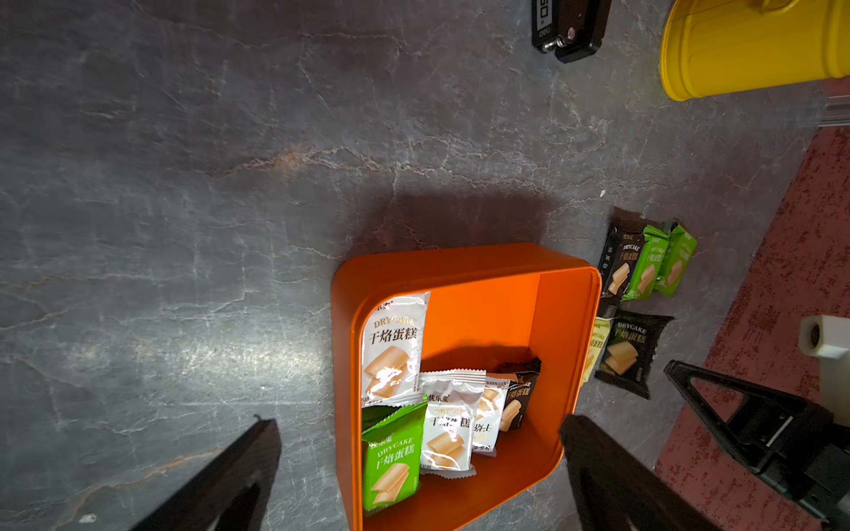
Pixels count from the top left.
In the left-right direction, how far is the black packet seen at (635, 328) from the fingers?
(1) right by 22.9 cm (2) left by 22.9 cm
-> 1
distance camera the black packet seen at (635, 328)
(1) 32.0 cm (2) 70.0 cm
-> 1
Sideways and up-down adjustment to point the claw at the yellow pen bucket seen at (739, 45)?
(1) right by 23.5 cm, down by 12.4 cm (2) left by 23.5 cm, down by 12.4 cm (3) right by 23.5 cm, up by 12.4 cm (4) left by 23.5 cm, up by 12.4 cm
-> 3
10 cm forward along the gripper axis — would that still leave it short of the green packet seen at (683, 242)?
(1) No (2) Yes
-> 2
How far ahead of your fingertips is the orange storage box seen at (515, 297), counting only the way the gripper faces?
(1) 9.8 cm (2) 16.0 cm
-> 2
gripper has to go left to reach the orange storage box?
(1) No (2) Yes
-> 1
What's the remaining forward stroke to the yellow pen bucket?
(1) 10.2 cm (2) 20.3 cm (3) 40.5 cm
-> 2
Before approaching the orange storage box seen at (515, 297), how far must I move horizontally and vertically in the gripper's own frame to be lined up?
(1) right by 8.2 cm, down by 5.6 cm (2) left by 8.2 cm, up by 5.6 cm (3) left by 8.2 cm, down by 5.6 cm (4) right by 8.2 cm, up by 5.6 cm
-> 1
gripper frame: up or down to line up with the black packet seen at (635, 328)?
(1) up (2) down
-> 2
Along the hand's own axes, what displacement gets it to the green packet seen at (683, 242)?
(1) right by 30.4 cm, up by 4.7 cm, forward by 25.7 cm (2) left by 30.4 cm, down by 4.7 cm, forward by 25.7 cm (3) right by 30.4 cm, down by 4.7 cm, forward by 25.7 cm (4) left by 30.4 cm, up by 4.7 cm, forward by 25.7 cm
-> 3
